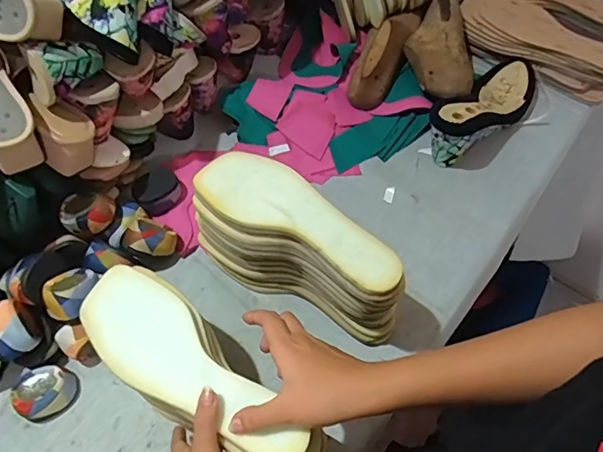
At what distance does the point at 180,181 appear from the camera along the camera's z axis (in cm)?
67.0

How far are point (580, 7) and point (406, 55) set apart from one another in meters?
0.28

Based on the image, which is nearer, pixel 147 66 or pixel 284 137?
pixel 147 66

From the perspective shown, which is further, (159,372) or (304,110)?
(304,110)

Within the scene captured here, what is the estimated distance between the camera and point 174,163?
697 millimetres

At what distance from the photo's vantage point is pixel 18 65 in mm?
536

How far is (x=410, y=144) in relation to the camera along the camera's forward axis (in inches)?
27.21

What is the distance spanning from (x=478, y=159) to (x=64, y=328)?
565mm

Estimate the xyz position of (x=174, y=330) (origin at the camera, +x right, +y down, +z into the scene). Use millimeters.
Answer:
(-113, 93, 429)

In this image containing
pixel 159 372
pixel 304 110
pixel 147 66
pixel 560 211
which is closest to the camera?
pixel 159 372

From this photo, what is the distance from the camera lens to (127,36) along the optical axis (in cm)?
51.7

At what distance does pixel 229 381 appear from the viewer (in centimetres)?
40.9

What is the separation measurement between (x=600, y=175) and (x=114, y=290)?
988 millimetres

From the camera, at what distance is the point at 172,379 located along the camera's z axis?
408 millimetres

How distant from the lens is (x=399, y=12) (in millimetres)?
766

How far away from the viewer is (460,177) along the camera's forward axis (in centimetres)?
66.1

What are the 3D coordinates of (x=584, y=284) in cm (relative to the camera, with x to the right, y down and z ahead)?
(77.3, 16.1, 132.0)

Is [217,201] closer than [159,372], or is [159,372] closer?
[159,372]

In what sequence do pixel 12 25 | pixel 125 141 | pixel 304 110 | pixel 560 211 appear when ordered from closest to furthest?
pixel 12 25
pixel 125 141
pixel 304 110
pixel 560 211

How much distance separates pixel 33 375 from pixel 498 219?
23.19 inches

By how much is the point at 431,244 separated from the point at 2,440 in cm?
54.3

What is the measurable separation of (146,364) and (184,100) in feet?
1.24

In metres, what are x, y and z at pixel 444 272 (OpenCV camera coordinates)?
(0.176, 0.058, 0.594)
